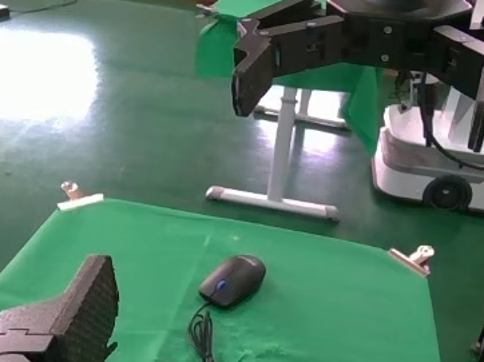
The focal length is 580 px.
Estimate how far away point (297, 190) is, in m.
2.622
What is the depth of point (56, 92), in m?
3.144
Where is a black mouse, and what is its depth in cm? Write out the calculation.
Pixel: (231, 283)
Endpoints: (218, 266), (249, 296)
Apparent size = sqrt((249 - 218)**2 + (296 - 266)**2) = 43 px
Physical size ~ 6.4 cm
Depth = focal length * physical size / apparent size = 580 * 6.4 / 43 = 86.3 cm
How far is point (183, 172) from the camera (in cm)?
252.8
